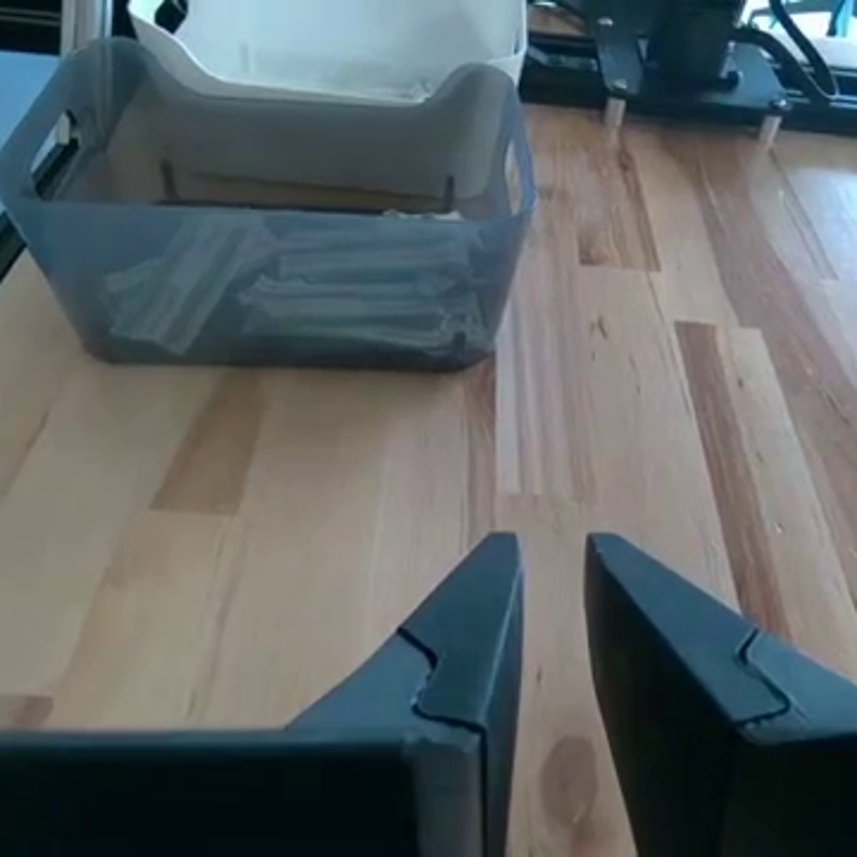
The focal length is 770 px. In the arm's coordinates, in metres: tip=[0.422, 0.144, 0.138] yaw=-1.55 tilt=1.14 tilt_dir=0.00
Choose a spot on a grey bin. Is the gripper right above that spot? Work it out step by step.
Grey bin: pixel (260, 234)
Where the gripper would land: below the image
Error right in the image ≈ -0.090 m
Error up in the image ≈ 0.186 m
Image right, in the arm's axes = (cos(yaw), sin(yaw)) = (cos(-1.55), sin(-1.55)) = (0.021, -1.000)
Image up, in the arm's axes = (-sin(yaw), cos(yaw)) = (1.000, 0.021)
Move = error right × image right + error up × image up = -0.090 × (0.021, -1.000) + 0.186 × (1.000, 0.021) = (0.184, 0.094) m
Target = tip + move = (0.422, 0.144) + (0.184, 0.094) = (0.606, 0.238) m
Distance to move = √(0.184² + 0.094²) = 0.207 m
Lined up (within 0.02 m)? 0.207 ≥ 0.02, so no
